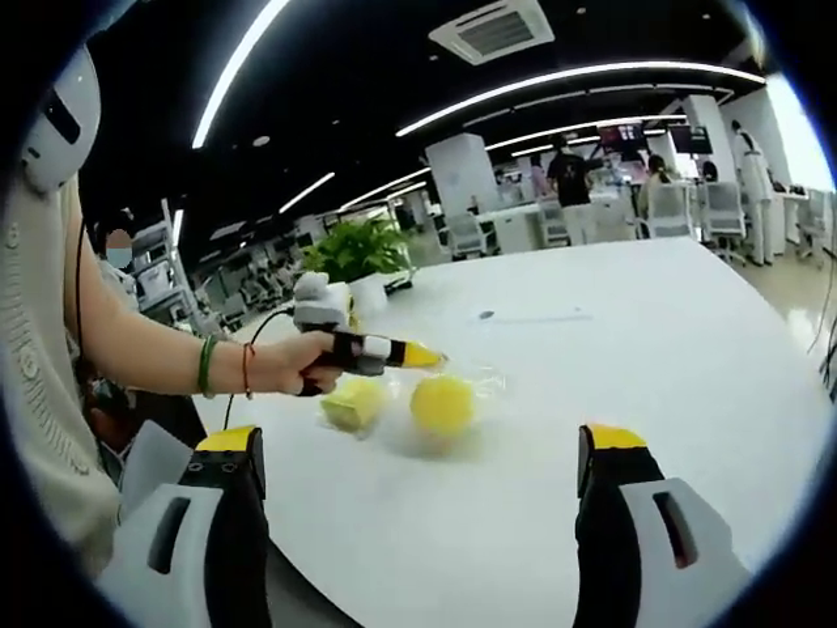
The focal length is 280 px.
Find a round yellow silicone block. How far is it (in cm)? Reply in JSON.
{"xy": [442, 398], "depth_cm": 29.8}
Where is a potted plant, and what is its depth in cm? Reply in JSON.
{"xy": [358, 251], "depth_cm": 83.0}
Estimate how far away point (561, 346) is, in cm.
41.6
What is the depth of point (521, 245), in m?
3.050
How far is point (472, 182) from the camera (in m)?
5.165
